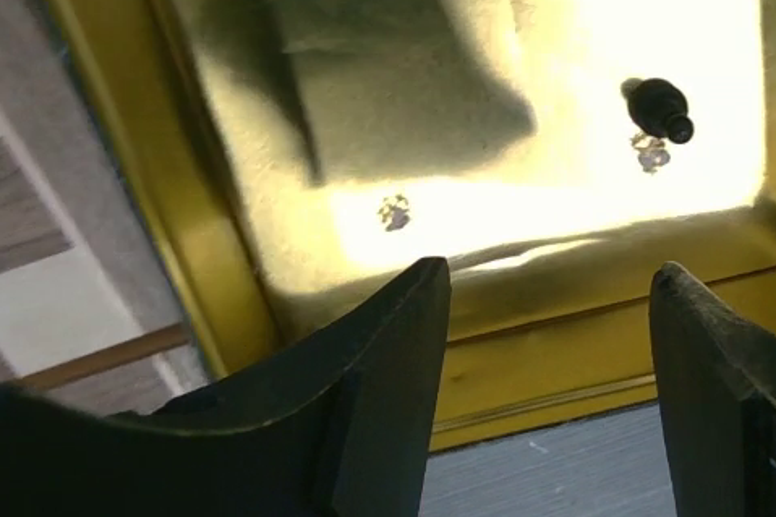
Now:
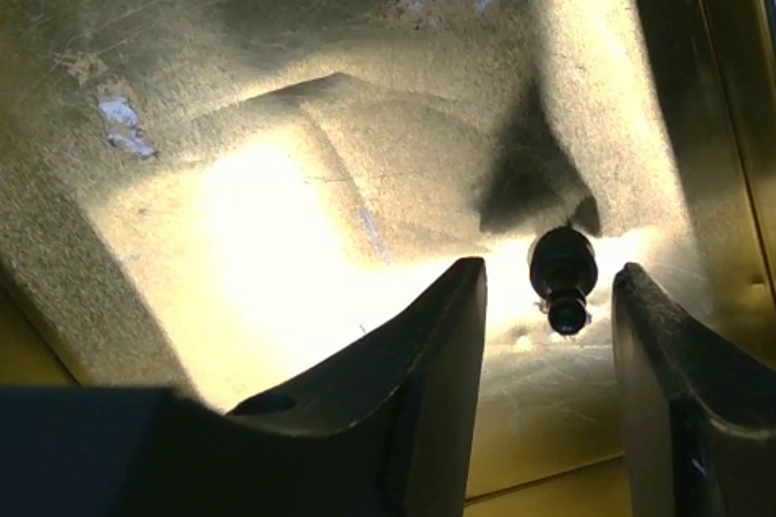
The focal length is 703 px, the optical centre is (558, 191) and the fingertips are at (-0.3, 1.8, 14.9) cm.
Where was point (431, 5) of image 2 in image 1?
out of view
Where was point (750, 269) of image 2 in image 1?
out of view
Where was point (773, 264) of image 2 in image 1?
out of view
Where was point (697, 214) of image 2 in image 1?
[768, 76]
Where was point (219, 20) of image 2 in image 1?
out of view
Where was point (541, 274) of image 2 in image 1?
[640, 109]
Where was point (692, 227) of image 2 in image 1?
[764, 86]
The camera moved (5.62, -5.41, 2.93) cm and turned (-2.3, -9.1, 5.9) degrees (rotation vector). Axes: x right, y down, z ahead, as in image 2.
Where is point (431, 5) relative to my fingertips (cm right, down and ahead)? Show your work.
In image 1: out of view, so can't triangulate
Depth ~ 13.9 cm
Right of the camera = (x - centre x) * depth / focal length = (431 - 558) * 13.9 / 703 = -2.5 cm
Down from the camera = (y - centre y) * depth / focal length = (5 - 191) * 13.9 / 703 = -3.7 cm
From the fingertips = (right, down, depth) - fingertips = (-2.5, -3.7, 13.9) - (-0.3, 1.8, 14.9) = (-2.2, -5.5, -1.0) cm
Between the fingers? no
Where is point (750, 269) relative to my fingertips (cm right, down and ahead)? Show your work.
In image 1: out of view, so can't triangulate
Depth ~ 16.8 cm
Right of the camera = (x - centre x) * depth / focal length = (750 - 558) * 16.8 / 703 = 4.6 cm
Down from the camera = (y - centre y) * depth / focal length = (269 - 191) * 16.8 / 703 = 1.9 cm
From the fingertips = (right, down, depth) - fingertips = (4.6, 1.9, 16.8) - (-0.3, 1.8, 14.9) = (4.9, 0.1, 1.9) cm
Between the fingers? maybe
